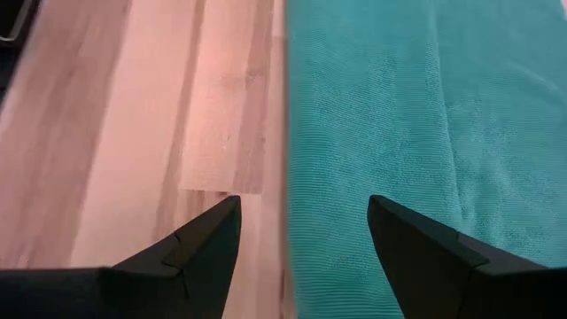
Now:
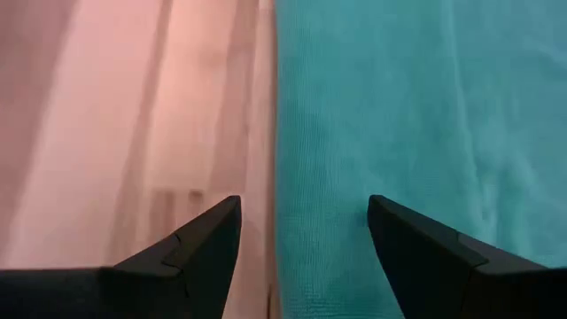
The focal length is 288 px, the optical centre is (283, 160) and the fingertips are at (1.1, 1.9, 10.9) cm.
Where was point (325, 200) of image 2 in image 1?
[330, 200]
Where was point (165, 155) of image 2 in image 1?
[197, 162]
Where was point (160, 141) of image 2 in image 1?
[193, 151]
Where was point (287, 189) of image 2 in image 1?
[297, 190]
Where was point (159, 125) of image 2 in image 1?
[191, 137]
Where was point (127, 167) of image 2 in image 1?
[166, 172]
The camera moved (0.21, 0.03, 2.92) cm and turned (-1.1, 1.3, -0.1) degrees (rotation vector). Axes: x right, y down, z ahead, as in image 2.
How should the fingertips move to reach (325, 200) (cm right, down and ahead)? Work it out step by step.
Match in image 1: (330, 200)
Lens distortion: small
Corrected for the turn = (330, 200) rotated by (1.1, -1.3, 0.1) degrees = (323, 194)
Disparity in y = 194 - 200 = -6 px, too small to triangulate
Depth by eye ~ 13.3 cm
Right of the camera = (x - centre x) * depth / focal length = (325 - 283) * 13.3 / 288 = 1.9 cm
Down from the camera = (y - centre y) * depth / focal length = (200 - 160) * 13.3 / 288 = 1.8 cm
Offset = (right, down, depth) - fingertips = (1.9, 1.8, 13.3) - (1.1, 1.9, 10.9) = (0.8, -0.1, 2.4) cm
Between the fingers? no
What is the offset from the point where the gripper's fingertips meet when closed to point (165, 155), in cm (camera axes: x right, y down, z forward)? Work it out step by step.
Match in image 1: (197, 162)
Lens distortion: small
Corrected for the turn = (197, 162) rotated by (1.1, -1.3, 0.1) degrees = (190, 156)
Disparity in x = 190 - 165 = 25 px
Pixels from centre = 190 - 283 = -93 px
Depth = (focal length * move right - pixels from centre * move ahead) / disparity = (288 * 0.21 - (-93) * 2.92) / 25 = (60.48 - (-271.56)) / 25 = 332.04 / 25 = 13.3 cm
Right of the camera = (x - centre x) * depth / focal length = (165 - 283) * 13.3 / 288 = -5.4 cm
Down from the camera = (y - centre y) * depth / focal length = (155 - 160) * 13.3 / 288 = -0.2 cm
Offset = (right, down, depth) - fingertips = (-5.4, -0.2, 13.3) - (1.1, 1.9, 10.9) = (-6.5, -2.1, 2.4) cm
Between the fingers? no
